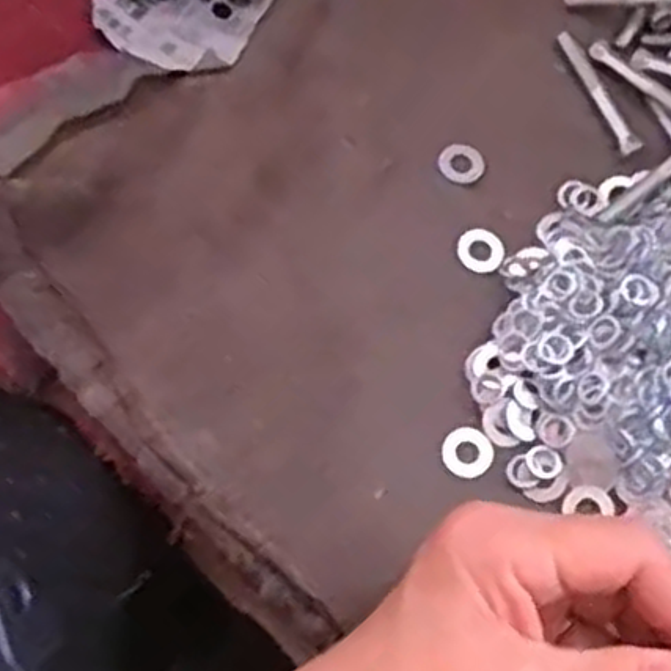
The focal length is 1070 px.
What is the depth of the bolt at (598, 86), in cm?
40.1
